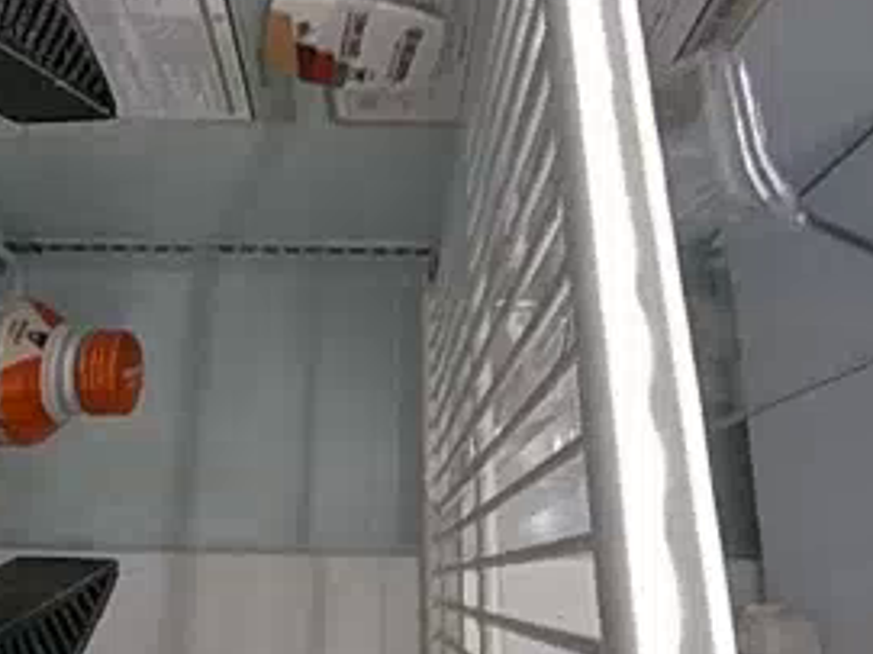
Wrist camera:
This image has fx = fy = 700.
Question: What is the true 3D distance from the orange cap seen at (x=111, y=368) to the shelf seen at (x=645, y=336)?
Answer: The direct distance between the orange cap and the shelf works out to 0.246m.

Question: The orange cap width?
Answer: The breadth of the orange cap is about 0.030m.

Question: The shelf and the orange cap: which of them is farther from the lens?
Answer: Of the pair the shelf and the orange cap, the one farther out is the orange cap.

